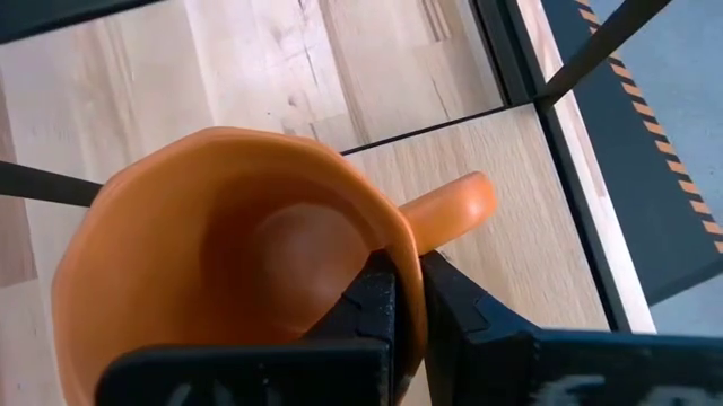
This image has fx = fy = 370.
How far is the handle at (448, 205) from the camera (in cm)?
10.5
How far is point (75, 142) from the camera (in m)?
0.241
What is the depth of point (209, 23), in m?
0.245
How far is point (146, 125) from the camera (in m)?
0.240
